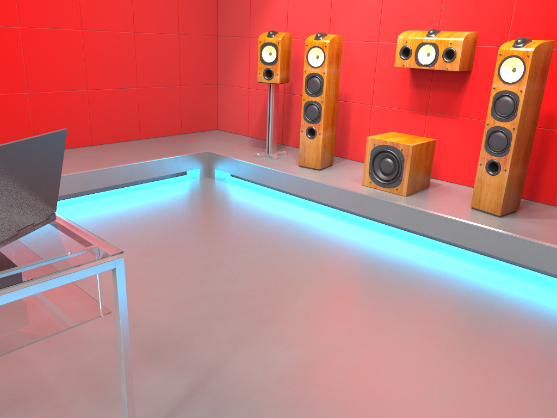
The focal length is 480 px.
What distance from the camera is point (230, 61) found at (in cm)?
509

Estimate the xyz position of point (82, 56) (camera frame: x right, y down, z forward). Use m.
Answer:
(-1.69, -1.32, 4.17)

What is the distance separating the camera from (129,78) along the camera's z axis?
4.54m

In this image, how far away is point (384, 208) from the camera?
3.25 m

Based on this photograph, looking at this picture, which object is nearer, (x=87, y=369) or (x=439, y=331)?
(x=87, y=369)

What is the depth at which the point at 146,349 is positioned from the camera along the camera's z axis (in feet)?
6.56

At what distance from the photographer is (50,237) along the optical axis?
52.5 inches

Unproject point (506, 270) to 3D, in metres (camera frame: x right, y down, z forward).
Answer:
(1.35, 0.36, 2.85)

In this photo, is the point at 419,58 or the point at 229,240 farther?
the point at 419,58

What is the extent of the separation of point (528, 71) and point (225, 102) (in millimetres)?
3292

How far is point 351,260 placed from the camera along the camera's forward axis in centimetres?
290

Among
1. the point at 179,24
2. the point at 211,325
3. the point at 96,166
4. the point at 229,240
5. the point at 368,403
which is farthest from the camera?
the point at 179,24

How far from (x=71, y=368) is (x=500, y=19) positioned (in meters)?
3.27

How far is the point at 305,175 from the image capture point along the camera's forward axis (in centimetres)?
375

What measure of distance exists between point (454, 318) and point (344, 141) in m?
2.31

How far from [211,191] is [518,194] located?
7.65ft

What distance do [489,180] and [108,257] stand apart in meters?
2.49

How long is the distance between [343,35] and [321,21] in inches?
10.5

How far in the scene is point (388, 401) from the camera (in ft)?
5.78

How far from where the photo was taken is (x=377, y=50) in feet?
12.8

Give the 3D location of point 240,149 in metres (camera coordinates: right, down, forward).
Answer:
(-0.36, -0.55, 4.53)

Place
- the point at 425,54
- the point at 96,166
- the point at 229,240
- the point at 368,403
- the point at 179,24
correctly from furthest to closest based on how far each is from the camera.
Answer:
the point at 179,24, the point at 96,166, the point at 425,54, the point at 229,240, the point at 368,403
